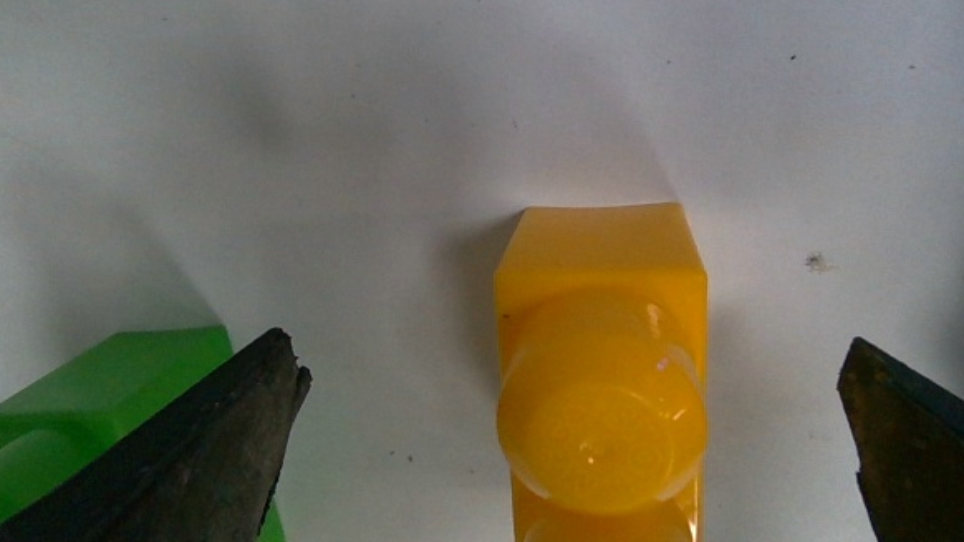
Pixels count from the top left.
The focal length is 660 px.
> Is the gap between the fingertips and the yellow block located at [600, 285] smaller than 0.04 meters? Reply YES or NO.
YES.
